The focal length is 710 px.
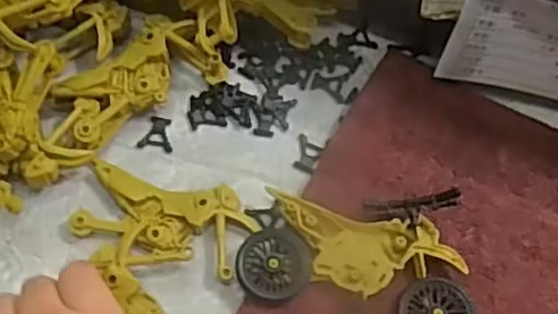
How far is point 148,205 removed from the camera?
0.383 m

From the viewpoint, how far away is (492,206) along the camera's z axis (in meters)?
0.389

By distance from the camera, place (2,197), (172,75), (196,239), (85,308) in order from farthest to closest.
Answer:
(172,75), (196,239), (2,197), (85,308)

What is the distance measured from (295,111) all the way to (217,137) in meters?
0.049

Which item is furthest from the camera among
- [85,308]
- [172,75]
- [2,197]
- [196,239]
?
[172,75]

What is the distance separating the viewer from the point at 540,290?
0.372 meters

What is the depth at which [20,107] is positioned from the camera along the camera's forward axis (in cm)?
36.6

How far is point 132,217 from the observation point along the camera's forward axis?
0.381 meters

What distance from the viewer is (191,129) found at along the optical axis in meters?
0.413

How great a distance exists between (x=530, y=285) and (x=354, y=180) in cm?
10.5

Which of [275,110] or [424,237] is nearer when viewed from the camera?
[424,237]

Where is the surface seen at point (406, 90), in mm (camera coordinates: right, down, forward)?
(73, -39, 414)

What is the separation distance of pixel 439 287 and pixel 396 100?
0.110 meters

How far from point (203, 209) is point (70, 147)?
84 mm

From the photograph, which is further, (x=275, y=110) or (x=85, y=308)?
(x=275, y=110)

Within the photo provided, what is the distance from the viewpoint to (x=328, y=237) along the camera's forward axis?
372 millimetres

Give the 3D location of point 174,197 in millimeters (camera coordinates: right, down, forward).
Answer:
(-58, 22, 386)

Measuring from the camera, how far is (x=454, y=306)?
36.0 cm

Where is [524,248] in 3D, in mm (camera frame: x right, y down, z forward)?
(129, 49, 381)

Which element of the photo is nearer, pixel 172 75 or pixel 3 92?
pixel 3 92

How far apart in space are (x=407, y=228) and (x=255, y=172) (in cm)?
9.0

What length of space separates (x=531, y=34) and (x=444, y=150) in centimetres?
7.6

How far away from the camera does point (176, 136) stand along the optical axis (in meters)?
0.411
